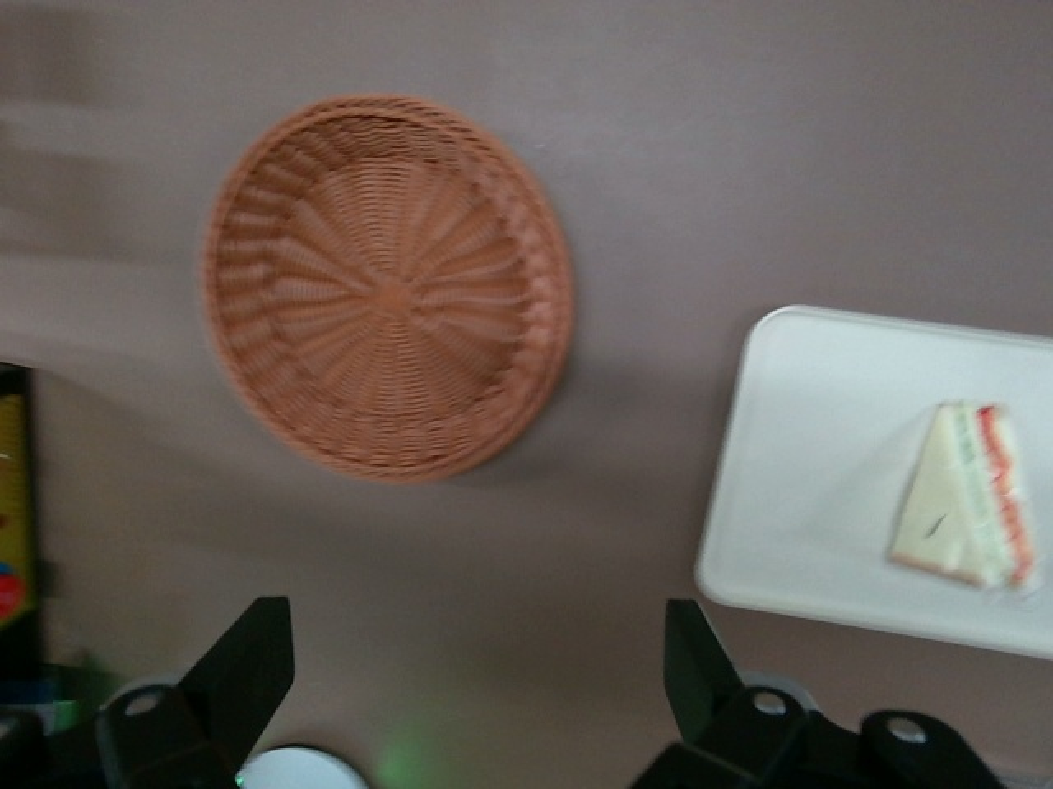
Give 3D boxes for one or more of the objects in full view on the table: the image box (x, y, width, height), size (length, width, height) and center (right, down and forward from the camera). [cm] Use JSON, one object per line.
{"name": "brown wicker basket", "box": [204, 95, 369, 387], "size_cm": [28.1, 28.1, 6.0], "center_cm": [-10.7, -7.7, 51.1]}

